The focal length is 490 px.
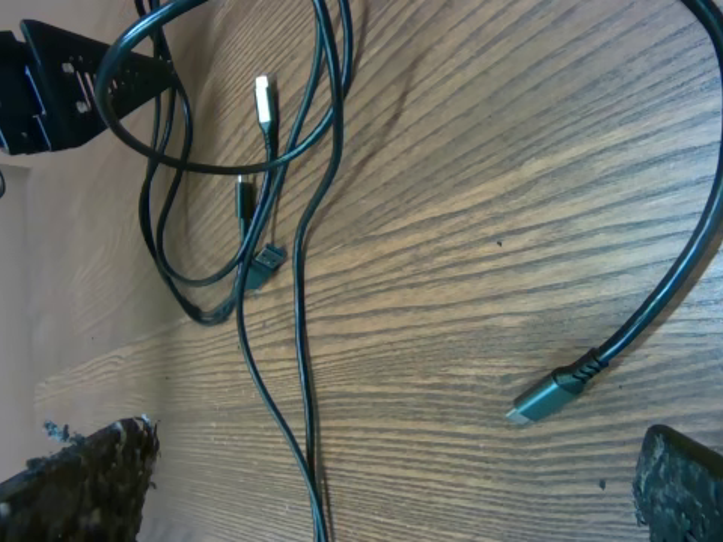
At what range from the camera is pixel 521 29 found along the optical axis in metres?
0.172

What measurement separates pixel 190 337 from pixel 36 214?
68.2 centimetres

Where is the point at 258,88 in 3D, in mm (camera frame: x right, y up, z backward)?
(-61, 110, -300)

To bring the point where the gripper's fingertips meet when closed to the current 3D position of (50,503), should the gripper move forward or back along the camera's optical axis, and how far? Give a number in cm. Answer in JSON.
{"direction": "back", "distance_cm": 2.5}

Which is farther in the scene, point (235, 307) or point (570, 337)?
point (235, 307)

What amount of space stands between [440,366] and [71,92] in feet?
0.834

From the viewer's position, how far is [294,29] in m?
0.285

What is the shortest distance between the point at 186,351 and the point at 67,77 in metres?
0.208

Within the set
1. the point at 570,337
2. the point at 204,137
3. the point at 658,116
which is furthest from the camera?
the point at 204,137

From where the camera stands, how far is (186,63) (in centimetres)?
40.2

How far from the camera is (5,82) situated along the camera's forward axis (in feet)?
0.901

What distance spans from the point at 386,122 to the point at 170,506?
1.226 ft

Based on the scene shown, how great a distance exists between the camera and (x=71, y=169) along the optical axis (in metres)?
0.694

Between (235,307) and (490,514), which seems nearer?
(490,514)

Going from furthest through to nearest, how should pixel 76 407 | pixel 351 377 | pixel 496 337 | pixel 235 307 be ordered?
pixel 76 407, pixel 235 307, pixel 351 377, pixel 496 337

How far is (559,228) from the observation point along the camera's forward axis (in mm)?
162

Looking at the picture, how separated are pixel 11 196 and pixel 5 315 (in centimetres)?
22.1

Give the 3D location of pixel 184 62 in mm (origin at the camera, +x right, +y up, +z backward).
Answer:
(-141, 168, -405)

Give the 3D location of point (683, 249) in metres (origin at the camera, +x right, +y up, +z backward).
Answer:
(0.093, 0.006, -0.132)

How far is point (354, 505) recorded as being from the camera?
24.3 centimetres

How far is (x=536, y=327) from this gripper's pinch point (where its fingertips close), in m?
0.092

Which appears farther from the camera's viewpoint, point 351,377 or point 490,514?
point 351,377

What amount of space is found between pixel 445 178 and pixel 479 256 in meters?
0.037

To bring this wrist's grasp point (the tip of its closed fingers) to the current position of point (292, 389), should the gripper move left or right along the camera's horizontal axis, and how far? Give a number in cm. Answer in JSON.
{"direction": "left", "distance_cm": 4.6}

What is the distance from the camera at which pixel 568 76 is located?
15.9 centimetres

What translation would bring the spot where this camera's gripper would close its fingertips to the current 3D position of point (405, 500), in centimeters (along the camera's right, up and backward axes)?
(1.2, -6.8, -12.2)

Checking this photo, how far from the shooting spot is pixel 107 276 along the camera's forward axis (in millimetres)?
563
